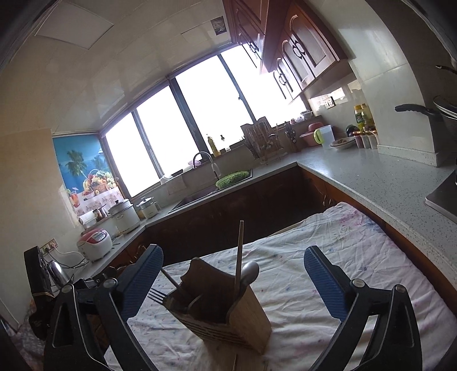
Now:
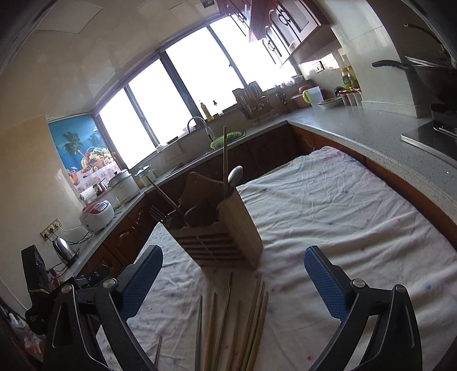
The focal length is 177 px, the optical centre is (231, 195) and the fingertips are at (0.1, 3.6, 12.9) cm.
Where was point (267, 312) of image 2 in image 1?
out of view
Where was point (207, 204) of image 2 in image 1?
[212, 288]
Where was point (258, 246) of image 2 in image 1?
[267, 331]
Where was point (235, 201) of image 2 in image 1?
[247, 300]
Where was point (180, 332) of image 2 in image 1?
out of view
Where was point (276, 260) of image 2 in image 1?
[285, 348]
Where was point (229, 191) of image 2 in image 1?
[240, 289]
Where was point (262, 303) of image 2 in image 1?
out of view
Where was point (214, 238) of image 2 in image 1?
[221, 332]
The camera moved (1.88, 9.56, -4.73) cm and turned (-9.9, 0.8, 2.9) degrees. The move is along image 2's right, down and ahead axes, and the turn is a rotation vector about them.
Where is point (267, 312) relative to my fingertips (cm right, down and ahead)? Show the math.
In image 1: out of view, so can't triangulate
Depth by eye: about 20.8 cm
Right of the camera: about 5.1 cm
Down from the camera: about 16.7 cm
Offset = (right, down, depth) - fingertips = (5.1, 16.7, 20.8) - (0.1, 3.6, 12.9) = (5.0, 13.1, 7.9) cm
Is that point where the fingertips would close? no
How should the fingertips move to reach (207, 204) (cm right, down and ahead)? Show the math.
In image 1: (212, 288)
Lens distortion: too large to triangulate
Depth by eye: about 31.3 cm
Right of the camera: about -4.4 cm
Down from the camera: about 1.6 cm
Offset = (right, down, depth) - fingertips = (-4.4, 1.6, 31.3) - (0.1, 3.6, 12.9) = (-4.5, -2.0, 18.4) cm
Is that point where the fingertips would close? no
